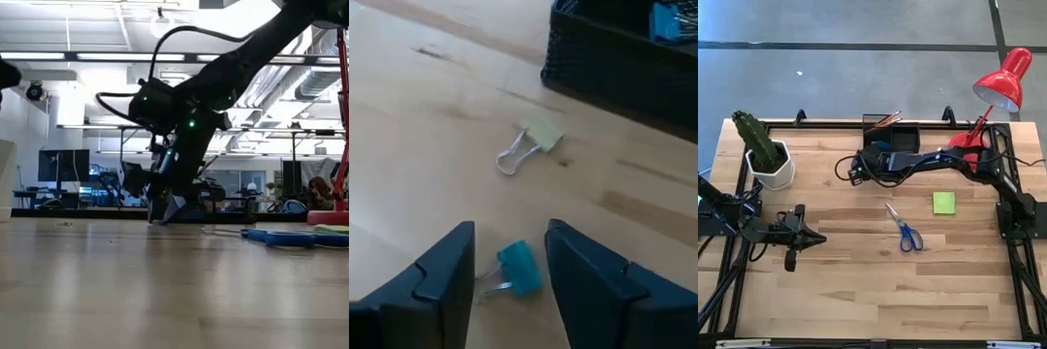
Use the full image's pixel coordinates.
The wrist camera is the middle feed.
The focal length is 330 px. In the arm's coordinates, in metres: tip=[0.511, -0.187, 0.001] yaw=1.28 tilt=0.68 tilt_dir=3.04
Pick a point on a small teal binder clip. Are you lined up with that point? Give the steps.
Small teal binder clip: pixel (519, 269)
Spot straight below the gripper: (516, 236)
Gap right in the image ≈ 0.001 m
Gap up in the image ≈ -0.010 m
Image right, in the arm's axes = (cos(yaw), sin(yaw)) = (cos(1.28), sin(1.28)) = (0.287, 0.958)
Image up, in the arm's axes = (-sin(yaw), cos(yaw)) = (-0.958, 0.287)
Move = gap right * image right + gap up * image up = 0.001 * (0.287, 0.958) + (-0.010) * (-0.958, 0.287) = (0.010, -0.002) m
New position = tip + move = (0.511, -0.187) + (0.010, -0.002) = (0.521, -0.189) m
Length of the move = sqrt(0.010^2 + (-0.002)^2) = 0.010 m
Lined up (within 0.02 m)? 0.010 < 0.02, so yes
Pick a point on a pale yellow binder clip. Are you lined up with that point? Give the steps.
Pale yellow binder clip: pixel (530, 143)
Spot straight below the gripper: (516, 236)
Gap right in the image ≈ 0.007 m
Gap up in the image ≈ 0.033 m
Image right, in the arm's axes = (cos(yaw), sin(yaw)) = (cos(1.28), sin(1.28)) = (0.287, 0.958)
Image up, in the arm's axes = (-sin(yaw), cos(yaw)) = (-0.958, 0.287)
Move = gap right * image right + gap up * image up = 0.007 * (0.287, 0.958) + 0.033 * (-0.958, 0.287) = (-0.030, 0.016) m
New position = tip + move = (0.511, -0.187) + (-0.030, 0.016) = (0.481, -0.171) m
Length of the move = sqrt((-0.030)^2 + 0.016^2) = 0.034 m
Lined up (within 0.02 m)? 0.034 >= 0.02, so no
